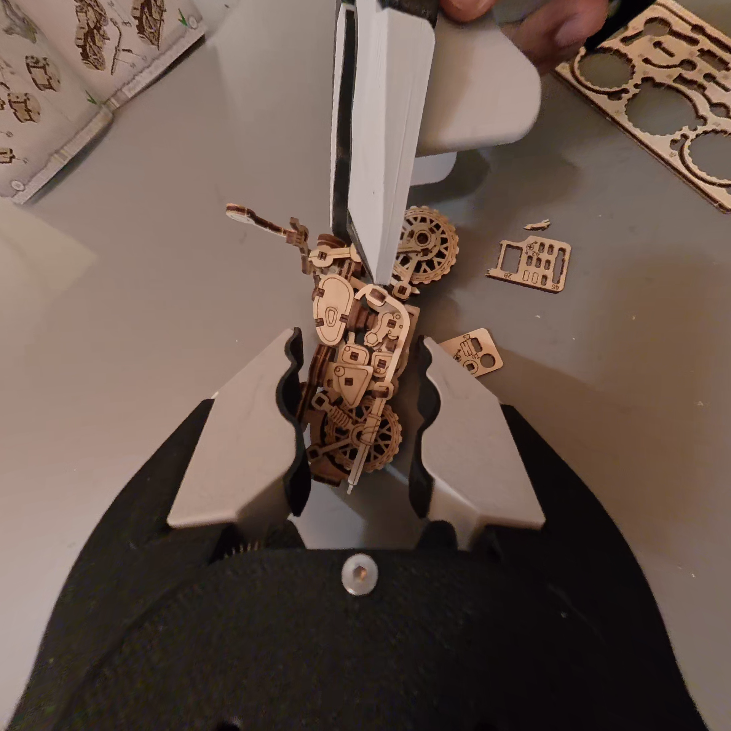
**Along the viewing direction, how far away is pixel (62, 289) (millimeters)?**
177

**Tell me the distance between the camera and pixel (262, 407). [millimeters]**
90

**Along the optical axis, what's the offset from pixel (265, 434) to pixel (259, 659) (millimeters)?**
-40

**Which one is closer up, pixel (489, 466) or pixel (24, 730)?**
pixel (24, 730)

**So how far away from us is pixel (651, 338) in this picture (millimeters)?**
150

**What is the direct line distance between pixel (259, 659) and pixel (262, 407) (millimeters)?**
58

